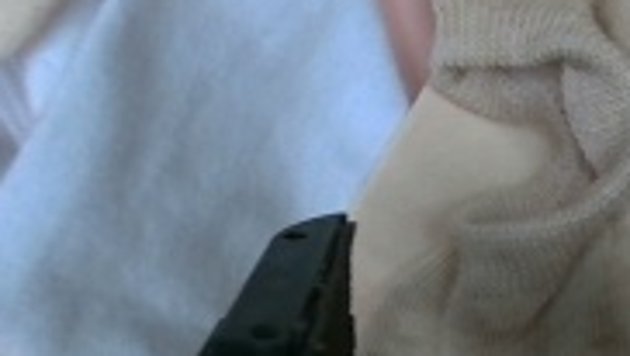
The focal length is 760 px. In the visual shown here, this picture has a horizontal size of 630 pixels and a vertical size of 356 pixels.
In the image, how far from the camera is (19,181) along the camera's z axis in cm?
10.7

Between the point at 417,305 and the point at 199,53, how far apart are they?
0.176ft

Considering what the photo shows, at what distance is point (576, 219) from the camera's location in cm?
11.0

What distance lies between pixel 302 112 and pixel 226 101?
1.3 centimetres

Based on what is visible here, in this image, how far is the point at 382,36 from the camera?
12.7cm

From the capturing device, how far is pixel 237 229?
0.125 meters

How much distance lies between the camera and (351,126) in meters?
0.127

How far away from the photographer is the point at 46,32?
11.1 cm

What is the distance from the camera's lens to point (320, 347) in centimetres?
7.9

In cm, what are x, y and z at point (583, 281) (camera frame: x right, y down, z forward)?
(4.2, 1.6, 11.3)

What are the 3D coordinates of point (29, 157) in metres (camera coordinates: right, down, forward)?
(-0.037, -0.002, 0.107)

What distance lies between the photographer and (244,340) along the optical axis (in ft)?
0.238

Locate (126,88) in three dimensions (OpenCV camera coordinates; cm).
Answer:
(-2.5, -1.2, 11.0)

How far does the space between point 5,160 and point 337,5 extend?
6.5cm

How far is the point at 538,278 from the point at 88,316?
0.067 meters

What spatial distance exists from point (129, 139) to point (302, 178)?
0.029 m

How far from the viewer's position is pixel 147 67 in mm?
111
